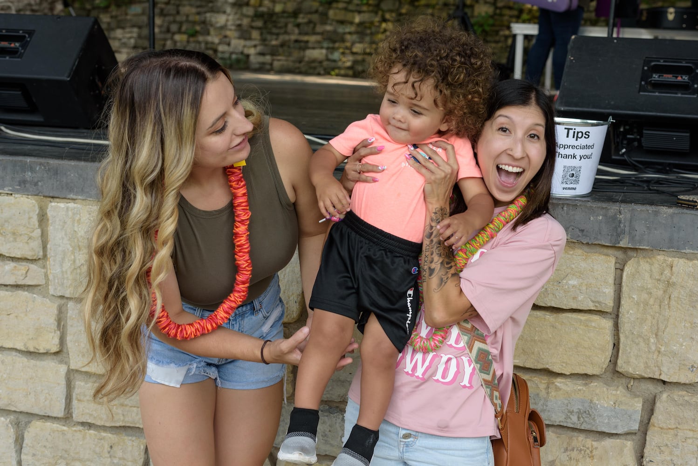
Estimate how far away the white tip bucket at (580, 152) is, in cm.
192.8
